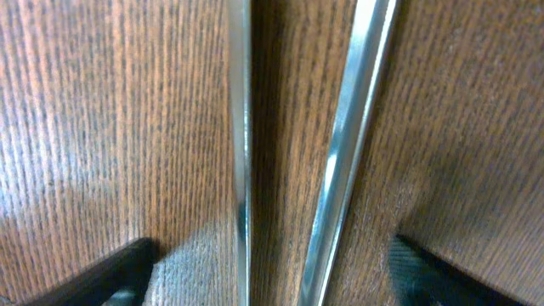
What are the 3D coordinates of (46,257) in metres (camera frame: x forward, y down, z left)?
(0.097, 0.037, 0.081)

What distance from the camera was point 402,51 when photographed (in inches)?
2.87

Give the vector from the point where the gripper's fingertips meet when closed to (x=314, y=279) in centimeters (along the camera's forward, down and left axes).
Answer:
(0.7, 1.3, -1.6)

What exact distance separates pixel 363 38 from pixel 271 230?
65 millimetres

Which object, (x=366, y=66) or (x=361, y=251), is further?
(x=361, y=251)

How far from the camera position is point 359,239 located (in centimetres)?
9.6

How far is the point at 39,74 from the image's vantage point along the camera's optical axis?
7.4 centimetres

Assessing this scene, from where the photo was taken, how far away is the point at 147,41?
0.071 m

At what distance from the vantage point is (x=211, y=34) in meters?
0.071

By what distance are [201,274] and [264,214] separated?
35mm

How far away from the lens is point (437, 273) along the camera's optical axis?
0.219 feet

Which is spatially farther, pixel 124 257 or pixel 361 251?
pixel 361 251

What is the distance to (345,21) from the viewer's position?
0.233 feet

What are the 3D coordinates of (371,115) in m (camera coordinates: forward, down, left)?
(0.079, -0.011, -0.028)

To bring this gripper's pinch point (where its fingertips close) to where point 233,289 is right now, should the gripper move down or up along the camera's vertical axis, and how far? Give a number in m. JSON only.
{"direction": "down", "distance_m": 0.018}

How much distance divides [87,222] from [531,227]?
152 mm

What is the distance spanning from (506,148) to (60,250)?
151 millimetres

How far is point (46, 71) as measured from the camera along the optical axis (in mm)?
74

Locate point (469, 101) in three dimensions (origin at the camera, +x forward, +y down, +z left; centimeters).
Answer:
(7.8, -1.5, -5.6)

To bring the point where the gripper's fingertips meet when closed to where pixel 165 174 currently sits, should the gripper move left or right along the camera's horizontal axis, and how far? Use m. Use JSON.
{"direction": "left", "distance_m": 0.033}

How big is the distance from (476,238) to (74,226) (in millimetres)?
139

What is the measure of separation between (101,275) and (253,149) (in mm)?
50

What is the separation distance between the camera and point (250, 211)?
0.090m

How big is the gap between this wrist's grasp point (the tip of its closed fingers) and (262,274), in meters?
0.013
